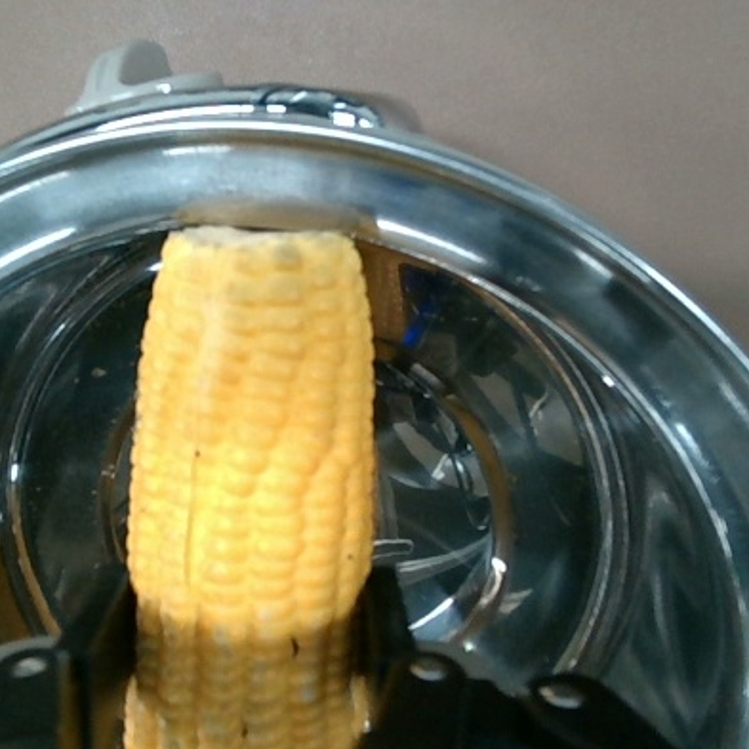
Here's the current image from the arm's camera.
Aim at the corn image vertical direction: up
